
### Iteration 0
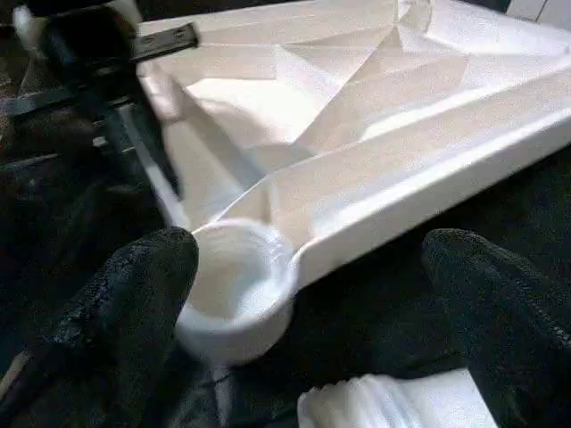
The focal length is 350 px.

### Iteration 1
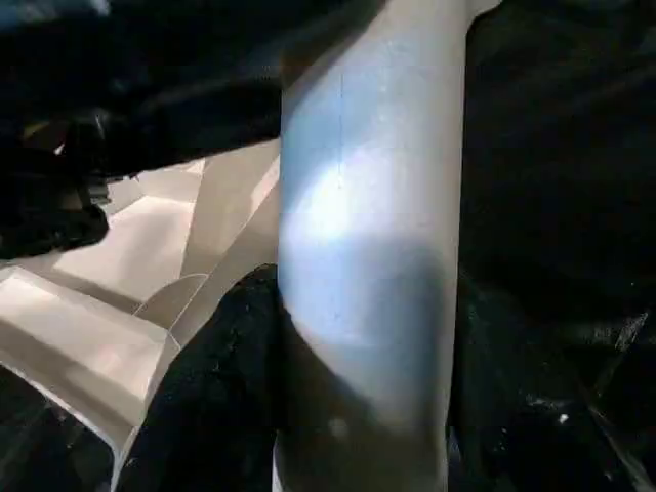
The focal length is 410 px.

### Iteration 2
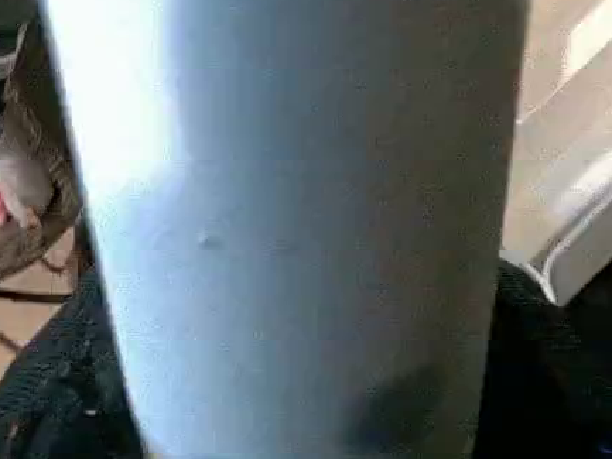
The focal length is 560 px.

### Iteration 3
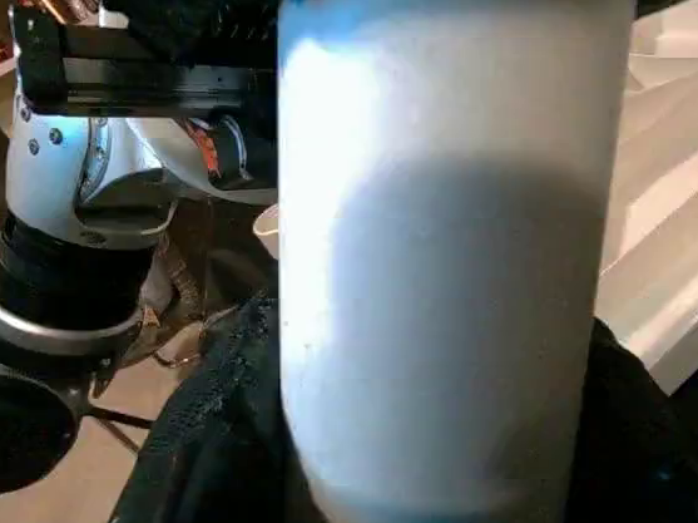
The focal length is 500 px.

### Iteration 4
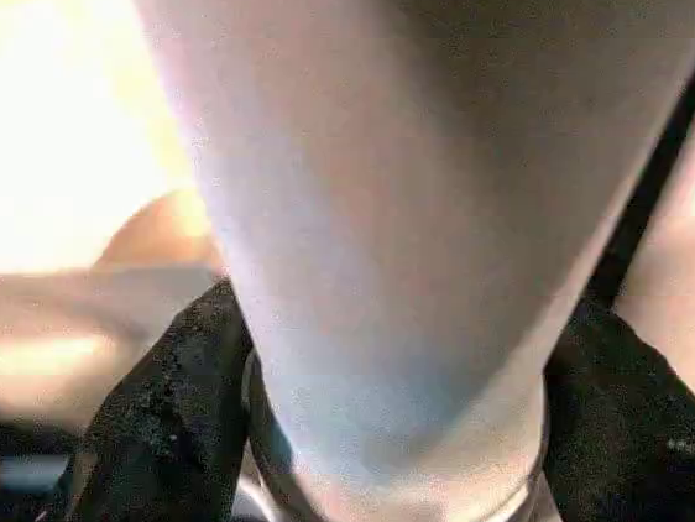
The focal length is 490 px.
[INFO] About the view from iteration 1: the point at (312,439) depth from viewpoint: 8 cm
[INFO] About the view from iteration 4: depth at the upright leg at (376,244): 5 cm
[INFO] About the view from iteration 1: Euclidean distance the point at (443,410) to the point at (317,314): 3 cm
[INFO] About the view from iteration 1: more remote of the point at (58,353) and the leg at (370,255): the point at (58,353)
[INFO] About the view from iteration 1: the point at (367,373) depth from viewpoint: 7 cm
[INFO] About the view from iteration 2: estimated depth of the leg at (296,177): 5 cm
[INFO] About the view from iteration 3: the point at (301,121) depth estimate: 6 cm
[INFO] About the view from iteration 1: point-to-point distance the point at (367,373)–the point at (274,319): 2 cm
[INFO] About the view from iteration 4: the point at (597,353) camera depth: 7 cm
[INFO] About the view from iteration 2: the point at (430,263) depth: 5 cm
